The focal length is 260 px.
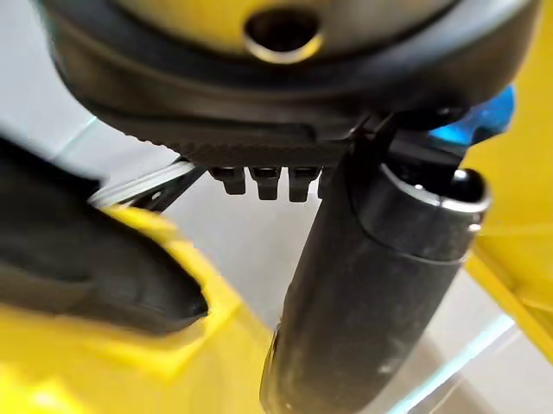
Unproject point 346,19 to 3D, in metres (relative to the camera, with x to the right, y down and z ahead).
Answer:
(0.009, -0.033, 0.043)

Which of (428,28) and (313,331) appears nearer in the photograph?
(428,28)

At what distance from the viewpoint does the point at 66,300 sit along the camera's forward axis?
156mm

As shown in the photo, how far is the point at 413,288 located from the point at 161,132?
0.229 feet

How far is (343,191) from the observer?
0.061 meters

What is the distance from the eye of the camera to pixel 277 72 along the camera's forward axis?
0.160 ft

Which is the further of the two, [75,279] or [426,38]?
[75,279]

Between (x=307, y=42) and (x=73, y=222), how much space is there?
19.0 cm

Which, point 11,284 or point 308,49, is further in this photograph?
point 11,284

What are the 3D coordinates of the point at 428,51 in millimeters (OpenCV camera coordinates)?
(24, -29, 45)

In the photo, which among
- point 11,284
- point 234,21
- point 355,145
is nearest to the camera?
point 234,21

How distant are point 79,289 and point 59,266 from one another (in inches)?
0.69

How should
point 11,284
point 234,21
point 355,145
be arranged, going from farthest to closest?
point 11,284
point 355,145
point 234,21

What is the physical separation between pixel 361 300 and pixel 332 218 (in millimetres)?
21

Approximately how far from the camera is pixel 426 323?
6.6 centimetres

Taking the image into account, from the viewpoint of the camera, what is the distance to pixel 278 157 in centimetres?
7.7

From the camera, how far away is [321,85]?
0.164ft

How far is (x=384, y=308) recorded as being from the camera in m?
0.062

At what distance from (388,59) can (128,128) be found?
5.9cm

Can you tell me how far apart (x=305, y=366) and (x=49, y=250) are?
16.1cm

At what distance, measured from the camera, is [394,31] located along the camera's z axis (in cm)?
4.6

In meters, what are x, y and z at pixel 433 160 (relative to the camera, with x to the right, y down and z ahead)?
(0.030, -0.012, 0.054)

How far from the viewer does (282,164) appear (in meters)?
0.082
